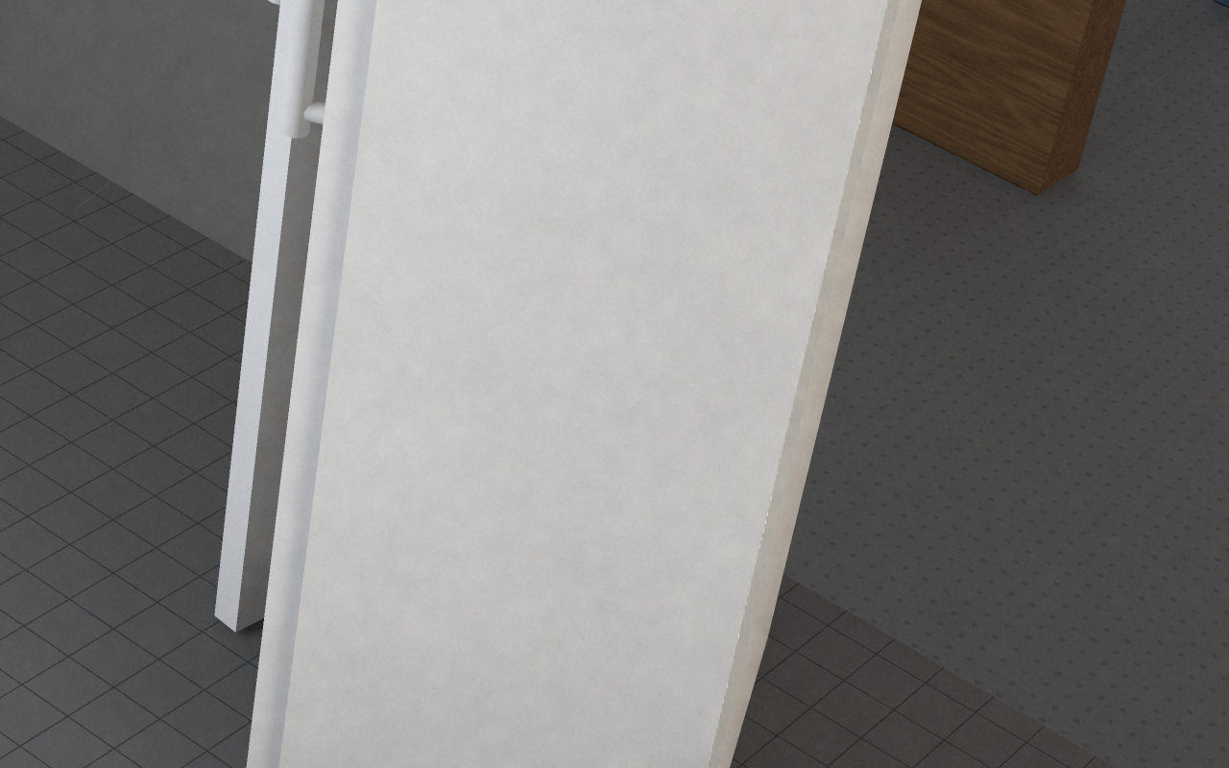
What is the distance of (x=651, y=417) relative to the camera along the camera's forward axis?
3.429ft

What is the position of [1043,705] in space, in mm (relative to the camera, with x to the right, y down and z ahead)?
(377, 283, 2684)

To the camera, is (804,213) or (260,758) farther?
(260,758)

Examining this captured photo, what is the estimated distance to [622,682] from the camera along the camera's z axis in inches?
43.71

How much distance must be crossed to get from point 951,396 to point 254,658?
1823mm

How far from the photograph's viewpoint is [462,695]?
3.709 ft

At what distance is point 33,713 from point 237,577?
105 mm

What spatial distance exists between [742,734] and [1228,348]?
199.9cm

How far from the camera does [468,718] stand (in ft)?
3.726

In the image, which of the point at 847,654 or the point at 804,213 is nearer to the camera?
the point at 804,213

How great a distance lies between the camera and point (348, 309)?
1049 mm

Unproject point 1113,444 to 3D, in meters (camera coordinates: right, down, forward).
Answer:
(0.497, 0.060, 3.037)

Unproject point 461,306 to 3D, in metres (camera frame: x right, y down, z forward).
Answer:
(-0.052, -0.026, 1.038)

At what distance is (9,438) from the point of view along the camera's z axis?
140.9 cm

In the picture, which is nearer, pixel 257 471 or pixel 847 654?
pixel 257 471

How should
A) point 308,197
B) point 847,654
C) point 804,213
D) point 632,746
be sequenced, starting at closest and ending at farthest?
point 804,213
point 632,746
point 308,197
point 847,654

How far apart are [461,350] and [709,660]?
5.85 inches

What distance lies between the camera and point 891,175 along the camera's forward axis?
3.406 meters

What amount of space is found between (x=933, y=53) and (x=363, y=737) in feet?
7.786

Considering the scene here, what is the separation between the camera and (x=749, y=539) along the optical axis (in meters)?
1.064

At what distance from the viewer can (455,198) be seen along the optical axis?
1.015 meters

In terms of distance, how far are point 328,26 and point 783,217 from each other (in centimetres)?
24.9

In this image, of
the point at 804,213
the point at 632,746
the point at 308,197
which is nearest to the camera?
the point at 804,213
